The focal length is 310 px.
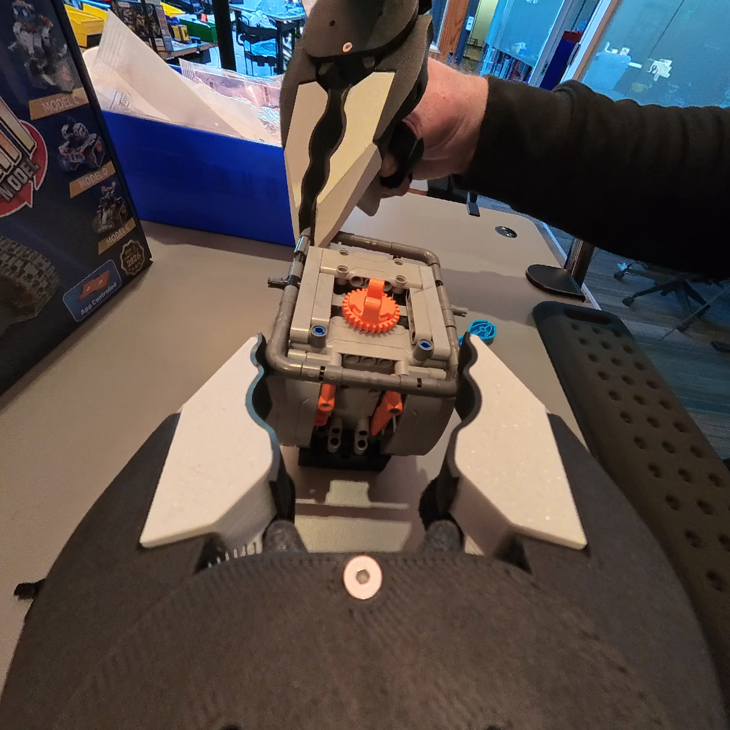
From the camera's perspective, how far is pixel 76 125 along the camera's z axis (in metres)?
0.197

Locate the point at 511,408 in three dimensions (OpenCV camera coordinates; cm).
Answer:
(4.2, 1.3, 8.8)

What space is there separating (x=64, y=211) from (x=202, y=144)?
0.129 meters

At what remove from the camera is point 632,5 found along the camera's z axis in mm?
2610

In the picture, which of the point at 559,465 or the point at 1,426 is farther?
the point at 1,426

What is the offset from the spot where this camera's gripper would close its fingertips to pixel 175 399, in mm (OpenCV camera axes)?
(-132, 39, 62)

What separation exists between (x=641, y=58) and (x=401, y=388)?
4.301 meters

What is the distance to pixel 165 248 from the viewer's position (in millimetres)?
317

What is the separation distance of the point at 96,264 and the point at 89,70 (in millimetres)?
158

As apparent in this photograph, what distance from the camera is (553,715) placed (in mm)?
37

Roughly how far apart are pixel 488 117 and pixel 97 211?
299 millimetres

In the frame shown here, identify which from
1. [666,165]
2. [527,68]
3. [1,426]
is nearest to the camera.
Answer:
[1,426]

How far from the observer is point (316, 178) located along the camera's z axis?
0.189 metres

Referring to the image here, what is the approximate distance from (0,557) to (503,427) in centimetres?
23.5

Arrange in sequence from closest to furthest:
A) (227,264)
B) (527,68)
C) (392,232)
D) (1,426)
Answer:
(1,426)
(227,264)
(392,232)
(527,68)

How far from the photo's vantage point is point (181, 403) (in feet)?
0.697

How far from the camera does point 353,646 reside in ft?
0.138

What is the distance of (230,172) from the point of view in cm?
29.1

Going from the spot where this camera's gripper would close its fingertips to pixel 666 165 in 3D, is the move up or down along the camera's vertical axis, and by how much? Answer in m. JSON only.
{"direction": "up", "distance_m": 0.136}

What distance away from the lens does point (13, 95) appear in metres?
0.162

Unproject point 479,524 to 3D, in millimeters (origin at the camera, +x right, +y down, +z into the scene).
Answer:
(25, 34, 66)

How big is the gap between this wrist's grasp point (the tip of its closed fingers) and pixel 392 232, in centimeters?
31.7

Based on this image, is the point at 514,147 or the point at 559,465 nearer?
the point at 559,465

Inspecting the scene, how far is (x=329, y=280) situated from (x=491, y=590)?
12.9 cm

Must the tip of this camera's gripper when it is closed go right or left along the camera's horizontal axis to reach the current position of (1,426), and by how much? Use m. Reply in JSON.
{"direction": "left", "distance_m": 0.219}

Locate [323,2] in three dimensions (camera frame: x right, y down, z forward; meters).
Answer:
(-0.025, -0.217, 0.184)

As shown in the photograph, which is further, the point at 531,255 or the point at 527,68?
the point at 527,68
